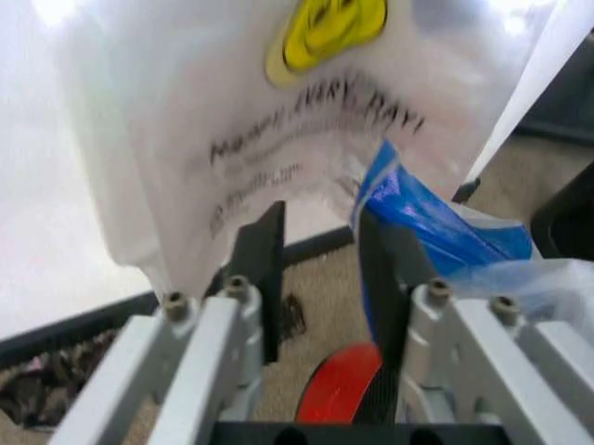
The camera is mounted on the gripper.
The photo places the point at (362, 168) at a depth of 31.6cm.
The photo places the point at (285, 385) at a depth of 45.4cm.
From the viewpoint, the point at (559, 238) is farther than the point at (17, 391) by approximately 26.6cm.
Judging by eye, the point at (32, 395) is 37.9cm from the camera.
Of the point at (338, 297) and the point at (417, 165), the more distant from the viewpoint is the point at (338, 297).
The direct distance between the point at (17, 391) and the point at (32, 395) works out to 1.8cm.
